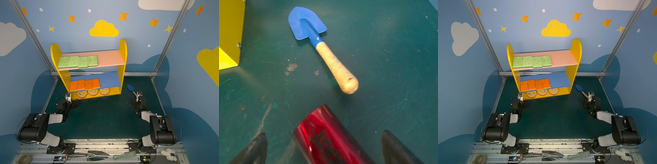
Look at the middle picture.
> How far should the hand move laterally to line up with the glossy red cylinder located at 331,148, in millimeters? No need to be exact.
10 mm right
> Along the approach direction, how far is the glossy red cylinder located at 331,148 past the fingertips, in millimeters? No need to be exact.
7 mm
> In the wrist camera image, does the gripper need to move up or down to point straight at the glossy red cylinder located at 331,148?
down
